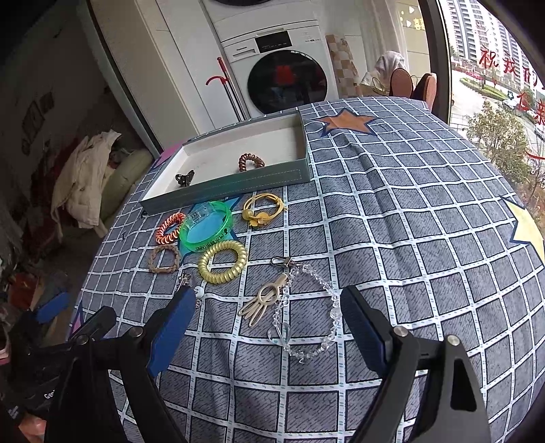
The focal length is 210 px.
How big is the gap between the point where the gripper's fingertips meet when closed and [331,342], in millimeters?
67

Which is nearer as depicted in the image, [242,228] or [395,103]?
[242,228]

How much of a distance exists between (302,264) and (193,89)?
136.5 cm

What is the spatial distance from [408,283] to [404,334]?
0.10 meters

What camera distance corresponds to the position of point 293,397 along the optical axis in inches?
4.64

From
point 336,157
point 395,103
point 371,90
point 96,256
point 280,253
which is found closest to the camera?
point 280,253

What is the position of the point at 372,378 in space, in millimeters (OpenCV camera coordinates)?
(75, 104, 108)

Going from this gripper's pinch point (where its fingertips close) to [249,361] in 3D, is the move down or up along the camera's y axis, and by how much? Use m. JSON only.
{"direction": "down", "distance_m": 0.065}

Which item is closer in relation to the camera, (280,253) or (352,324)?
(352,324)

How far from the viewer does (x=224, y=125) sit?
1299mm

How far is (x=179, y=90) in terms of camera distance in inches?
33.53

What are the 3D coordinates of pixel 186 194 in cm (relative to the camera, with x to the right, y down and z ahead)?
(-12.0, -5.7, 29.7)

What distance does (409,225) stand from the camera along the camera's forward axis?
17.5 centimetres

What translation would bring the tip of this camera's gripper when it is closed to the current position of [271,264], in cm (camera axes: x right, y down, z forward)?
(0.4, -0.6, 7.1)

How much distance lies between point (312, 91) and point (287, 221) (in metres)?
1.24

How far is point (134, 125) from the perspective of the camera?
3.140 feet

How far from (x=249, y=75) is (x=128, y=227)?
116.0cm

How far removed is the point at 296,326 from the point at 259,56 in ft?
4.42

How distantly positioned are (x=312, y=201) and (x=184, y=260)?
16.9 cm

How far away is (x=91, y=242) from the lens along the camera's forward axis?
1.01 metres

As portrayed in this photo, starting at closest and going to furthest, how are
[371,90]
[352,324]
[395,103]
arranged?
[352,324] < [395,103] < [371,90]

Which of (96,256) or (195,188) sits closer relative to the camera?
(195,188)

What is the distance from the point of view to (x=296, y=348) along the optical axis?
144mm

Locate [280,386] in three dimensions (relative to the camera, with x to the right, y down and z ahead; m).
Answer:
(0.010, 0.116, 0.126)

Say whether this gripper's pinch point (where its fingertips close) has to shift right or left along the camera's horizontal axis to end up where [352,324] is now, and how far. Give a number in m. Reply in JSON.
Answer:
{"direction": "right", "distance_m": 0.041}

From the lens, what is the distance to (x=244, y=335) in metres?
0.16

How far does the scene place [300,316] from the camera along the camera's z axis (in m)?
0.16
